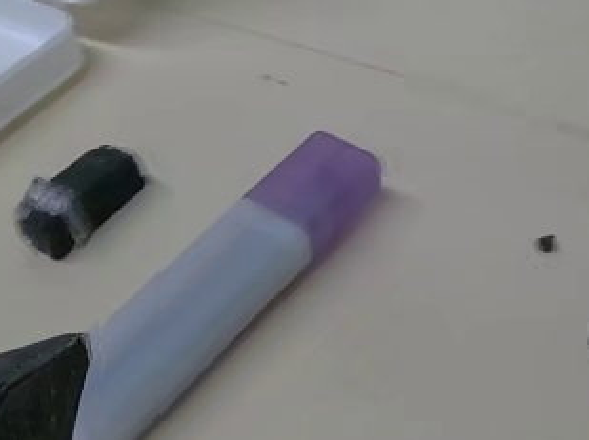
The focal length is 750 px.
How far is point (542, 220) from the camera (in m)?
0.22
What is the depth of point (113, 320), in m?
0.19
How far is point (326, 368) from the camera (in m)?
0.19
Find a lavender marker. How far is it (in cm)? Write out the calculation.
Pixel: (187, 315)
Opposite edges: (180, 256), (247, 324)
Span in the image = √((247 − 180)² + (324 − 256)²) = 95 px
Physical span ≈ 2.6 cm
Distance = focal length × physical span / span in the image = 750 × 2.6 / 95 = 20.5 cm
